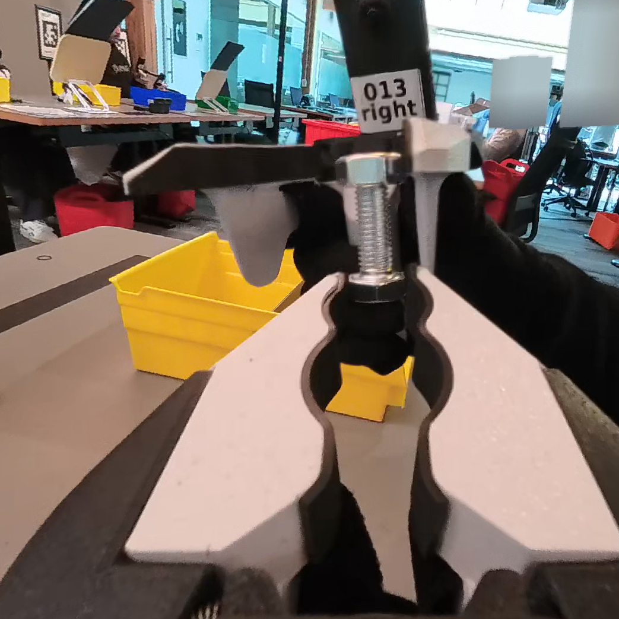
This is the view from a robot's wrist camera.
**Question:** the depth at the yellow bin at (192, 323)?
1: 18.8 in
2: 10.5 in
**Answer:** 1

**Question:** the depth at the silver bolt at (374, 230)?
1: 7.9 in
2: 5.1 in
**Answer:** 2

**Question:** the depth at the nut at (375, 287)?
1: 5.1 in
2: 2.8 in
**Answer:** 1

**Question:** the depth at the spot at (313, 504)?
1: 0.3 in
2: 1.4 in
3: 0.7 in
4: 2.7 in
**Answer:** 4

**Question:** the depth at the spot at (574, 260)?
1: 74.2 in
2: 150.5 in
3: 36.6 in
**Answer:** 2

